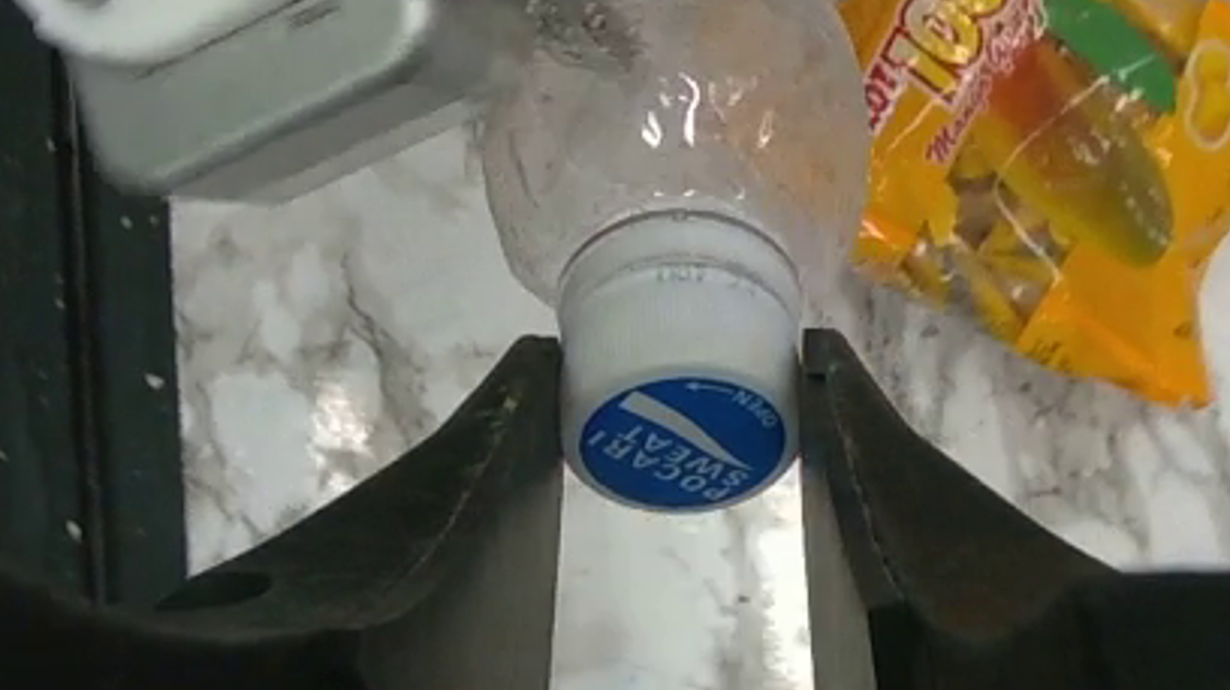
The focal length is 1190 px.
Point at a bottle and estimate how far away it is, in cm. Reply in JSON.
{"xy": [676, 128], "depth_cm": 15.9}
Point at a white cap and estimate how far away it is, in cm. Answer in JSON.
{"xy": [676, 302], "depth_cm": 13.3}
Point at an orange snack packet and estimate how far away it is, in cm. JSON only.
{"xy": [1077, 112], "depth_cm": 37.5}
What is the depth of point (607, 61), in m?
0.16
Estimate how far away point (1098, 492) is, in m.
0.45
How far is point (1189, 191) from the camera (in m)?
0.38
